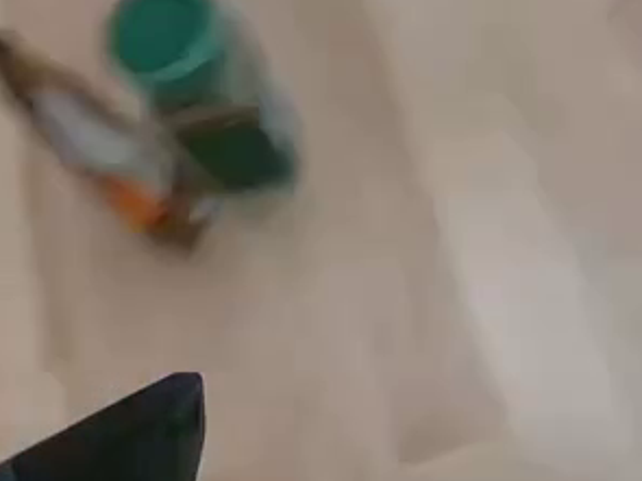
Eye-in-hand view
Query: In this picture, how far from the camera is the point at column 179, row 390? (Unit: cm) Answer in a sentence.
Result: From where the picture was taken, the point at column 179, row 390 is about 10 cm away.
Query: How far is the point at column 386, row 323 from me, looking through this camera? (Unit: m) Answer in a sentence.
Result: The estimated depth of the point at column 386, row 323 from the camera is 0.31 m.
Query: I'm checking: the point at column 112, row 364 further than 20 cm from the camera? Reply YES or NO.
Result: YES
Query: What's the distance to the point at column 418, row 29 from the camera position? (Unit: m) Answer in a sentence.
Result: Relative to the camera, the point at column 418, row 29 sits at a depth of 0.35 m.
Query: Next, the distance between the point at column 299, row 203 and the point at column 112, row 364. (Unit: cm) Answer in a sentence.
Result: The Euclidean distance from the point at column 299, row 203 to the point at column 112, row 364 measures 12 cm.
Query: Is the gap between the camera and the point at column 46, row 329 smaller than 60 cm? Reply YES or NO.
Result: YES
